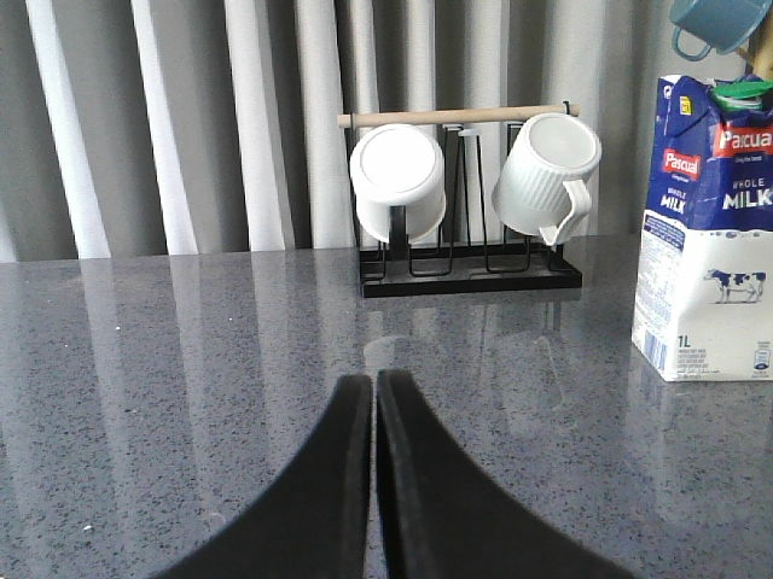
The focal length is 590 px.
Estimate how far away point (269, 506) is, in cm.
7.0
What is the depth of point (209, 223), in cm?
77.2
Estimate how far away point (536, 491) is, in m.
0.308
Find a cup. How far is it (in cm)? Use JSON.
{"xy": [540, 198], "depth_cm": 55.1}
